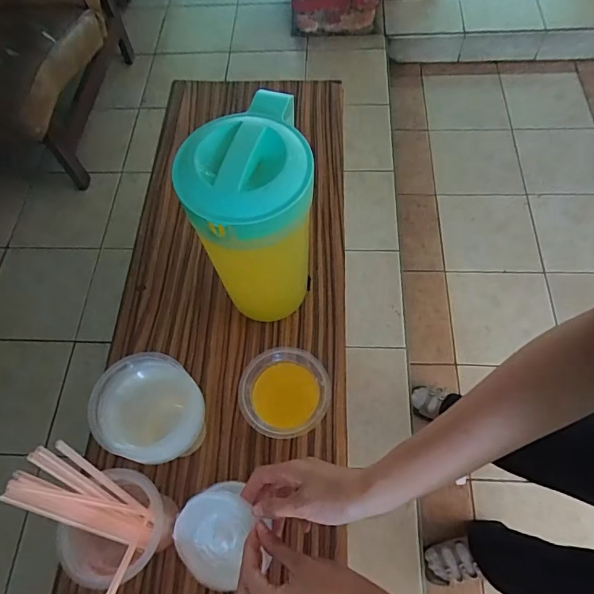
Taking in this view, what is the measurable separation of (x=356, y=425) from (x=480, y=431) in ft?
2.415

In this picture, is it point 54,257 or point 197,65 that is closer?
point 54,257

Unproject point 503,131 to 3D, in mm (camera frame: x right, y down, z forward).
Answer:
(724, -579, 1581)

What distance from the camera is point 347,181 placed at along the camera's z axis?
1.369m

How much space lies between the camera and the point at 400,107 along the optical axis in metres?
1.649

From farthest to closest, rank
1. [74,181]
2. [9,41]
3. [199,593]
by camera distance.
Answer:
[74,181]
[9,41]
[199,593]

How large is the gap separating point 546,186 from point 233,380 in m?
1.352

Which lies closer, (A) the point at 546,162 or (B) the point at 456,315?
(B) the point at 456,315

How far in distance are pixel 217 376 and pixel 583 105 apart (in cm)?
170.3

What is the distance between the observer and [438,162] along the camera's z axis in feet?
5.024

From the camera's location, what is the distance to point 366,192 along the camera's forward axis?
1.375m

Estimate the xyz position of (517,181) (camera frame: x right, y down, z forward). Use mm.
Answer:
(723, -378, 1481)

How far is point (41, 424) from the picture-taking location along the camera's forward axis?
3.700 ft

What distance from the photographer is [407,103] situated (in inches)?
65.61

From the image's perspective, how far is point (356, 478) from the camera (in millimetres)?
379

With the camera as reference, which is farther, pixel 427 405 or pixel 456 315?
pixel 456 315

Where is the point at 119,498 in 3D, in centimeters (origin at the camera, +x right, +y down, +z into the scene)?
(-16.4, 18.7, 41.8)

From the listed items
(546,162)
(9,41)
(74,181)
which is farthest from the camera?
(546,162)

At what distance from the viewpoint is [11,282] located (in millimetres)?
1176

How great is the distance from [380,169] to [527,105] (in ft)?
2.102

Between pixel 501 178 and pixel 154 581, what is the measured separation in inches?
58.53

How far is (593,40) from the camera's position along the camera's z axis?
5.408 ft

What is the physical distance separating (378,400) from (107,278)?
0.775 meters
